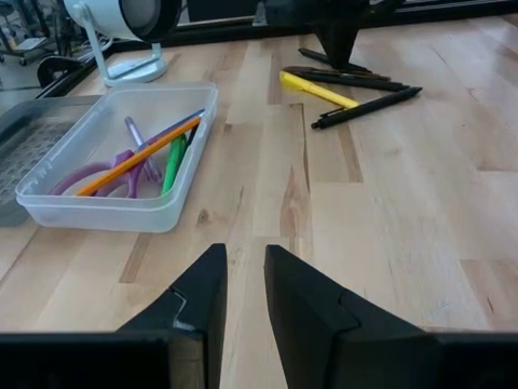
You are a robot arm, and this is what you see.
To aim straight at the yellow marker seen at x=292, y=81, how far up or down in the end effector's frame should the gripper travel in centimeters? up: 4.2 cm
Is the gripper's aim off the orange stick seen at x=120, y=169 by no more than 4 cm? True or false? false
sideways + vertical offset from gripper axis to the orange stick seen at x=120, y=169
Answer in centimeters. left: 9.1 cm, down: 2.4 cm
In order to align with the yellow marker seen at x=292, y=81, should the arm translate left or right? right
